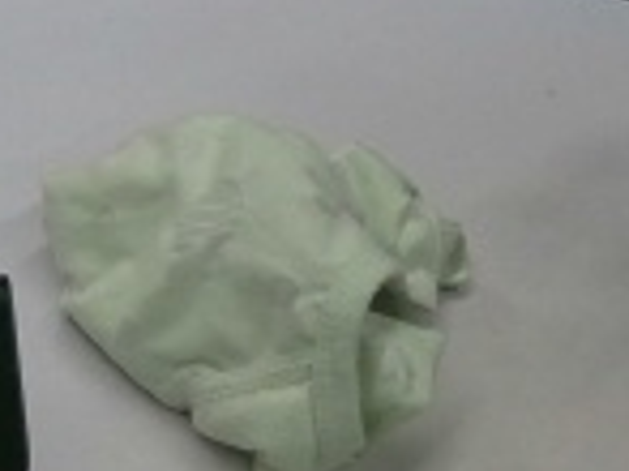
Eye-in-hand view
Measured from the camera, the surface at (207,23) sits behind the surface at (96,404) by 0.191 m.
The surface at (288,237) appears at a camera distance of 0.243 m.
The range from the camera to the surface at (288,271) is 0.237 m.
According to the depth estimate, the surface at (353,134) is 0.396 m from the camera.
